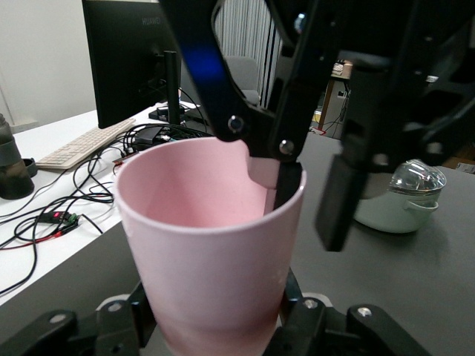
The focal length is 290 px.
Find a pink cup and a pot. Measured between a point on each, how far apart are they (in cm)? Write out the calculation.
Pink cup: at (211, 257), depth ≈ 7.9 cm
Pot: at (403, 209), depth ≈ 66.7 cm
Difference across the image ≈ 39.2 cm
Depth difference = 66.7 - 7.9 = 58.8 cm
Distance = √(difference across the image² + depth difference²) = √(39.2² + 58.8²) = 70.7 cm
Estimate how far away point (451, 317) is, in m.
0.540
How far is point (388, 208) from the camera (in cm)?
67.8
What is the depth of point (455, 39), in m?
0.104
